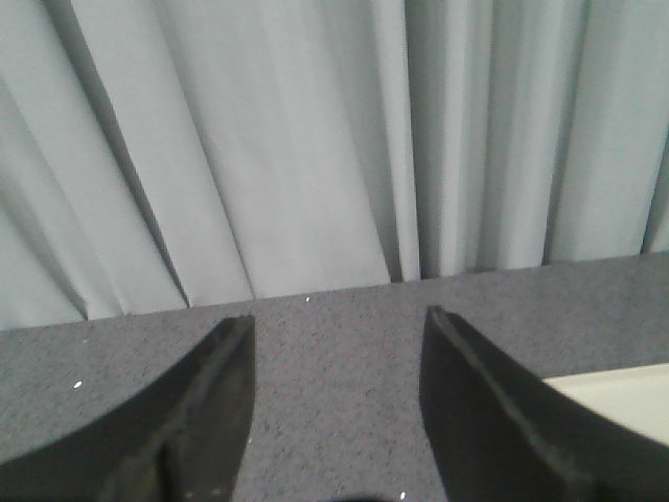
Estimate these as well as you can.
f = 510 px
How far away does pixel (564, 471) sit from the point where this was shot, in centimetres?
I'd estimate 6.3 centimeters.

Pixel (204, 322) — depth, in centimetres?
67.2 centimeters, roughly.

What is the direct line distance between pixel (605, 254) and pixel (178, 192), in centimetres?
Around 57.5 centimeters, point to point.

How far is pixel (340, 466) to pixel (72, 284), in centimetres?
Just about 42.6 centimeters.

What's the depth to pixel (192, 184), in centimetres?
Depth: 59.2 centimeters.

How far are pixel (192, 184) and pixel (564, 471) from each other, in centimetres?
Approximately 56.9 centimeters.

Pixel (605, 254) vs pixel (340, 466): is the first one nearer the camera? Return a boolean.
false

Pixel (178, 192) is less than 46 centimeters from camera, true? Return a boolean.
false

